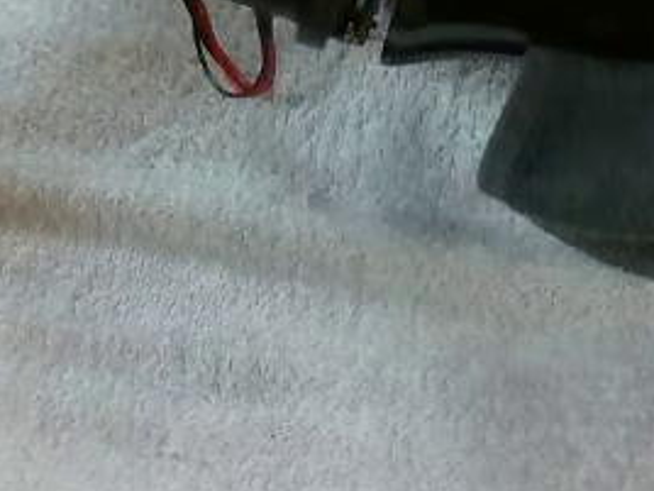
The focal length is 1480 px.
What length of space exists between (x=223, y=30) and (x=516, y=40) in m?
0.15

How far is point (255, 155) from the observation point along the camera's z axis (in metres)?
0.48

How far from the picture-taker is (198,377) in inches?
18.50

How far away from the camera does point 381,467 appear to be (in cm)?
42.4

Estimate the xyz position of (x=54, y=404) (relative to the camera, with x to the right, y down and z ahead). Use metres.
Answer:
(-0.088, 0.052, 0.501)

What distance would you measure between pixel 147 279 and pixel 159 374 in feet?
0.11

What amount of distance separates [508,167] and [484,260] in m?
0.03

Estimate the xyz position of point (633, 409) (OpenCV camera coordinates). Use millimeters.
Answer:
(80, 43, 385)

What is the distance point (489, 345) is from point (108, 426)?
0.14 metres

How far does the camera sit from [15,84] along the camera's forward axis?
1.802 ft

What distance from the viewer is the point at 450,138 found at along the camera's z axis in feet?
1.43

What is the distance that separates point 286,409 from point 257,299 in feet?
0.12

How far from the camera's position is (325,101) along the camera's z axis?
18.39 inches

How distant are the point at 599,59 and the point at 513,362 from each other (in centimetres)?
8.6

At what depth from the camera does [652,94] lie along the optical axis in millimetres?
389

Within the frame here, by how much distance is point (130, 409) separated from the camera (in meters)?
0.48

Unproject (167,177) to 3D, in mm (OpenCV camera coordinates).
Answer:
(-52, -23, 497)

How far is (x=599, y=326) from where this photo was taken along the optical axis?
0.40 metres
